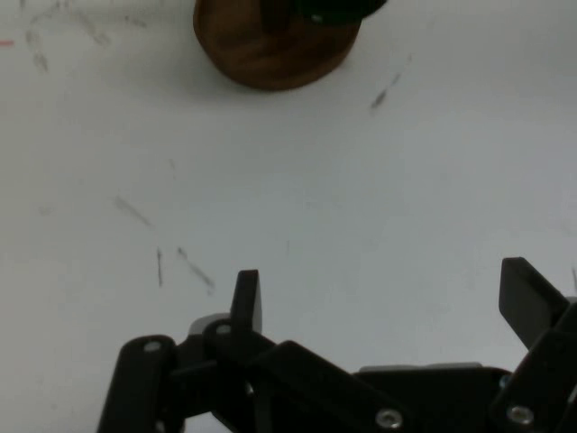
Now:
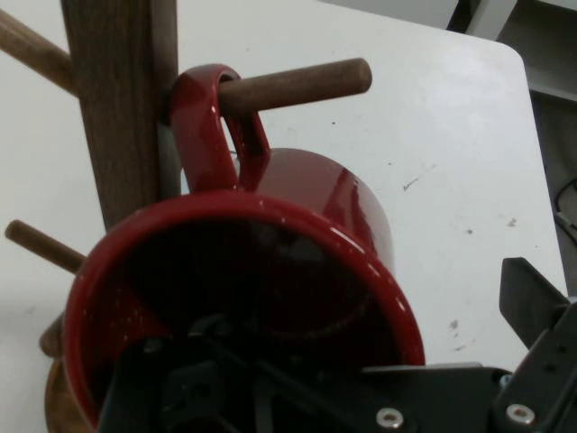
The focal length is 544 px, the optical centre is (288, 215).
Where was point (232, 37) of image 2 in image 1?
out of view
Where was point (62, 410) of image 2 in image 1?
[212, 46]
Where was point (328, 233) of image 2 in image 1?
out of view
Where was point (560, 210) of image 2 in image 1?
out of view
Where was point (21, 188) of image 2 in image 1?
out of view
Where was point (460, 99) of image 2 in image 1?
out of view
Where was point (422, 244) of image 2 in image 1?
out of view
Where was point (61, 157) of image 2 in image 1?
out of view
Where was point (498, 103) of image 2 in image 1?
out of view
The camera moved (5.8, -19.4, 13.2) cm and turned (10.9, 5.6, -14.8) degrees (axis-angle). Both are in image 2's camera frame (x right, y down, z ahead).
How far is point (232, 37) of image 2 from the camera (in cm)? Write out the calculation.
Match in image 1: out of view, so can't triangulate
Depth by eye ≈ 59.1 cm
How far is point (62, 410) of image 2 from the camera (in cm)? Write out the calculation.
Match in image 1: (212, 46)
Lens distortion: small
Corrected for the turn = (212, 46) rotated by (-10.9, -5.6, 14.8) degrees = (193, 132)
Parallax in y = 132 - 410 = -278 px
Pixels from centre = 132 - 215 = -83 px
Depth = (focal length × move down - pixels from centre × move ahead) / parallax = (544 × (-19.4) - (-83) × 13.2) / (-278) = (-10553.6 - (-1095.6)) / (-278) = -9458 / (-278) = 34.0 cm
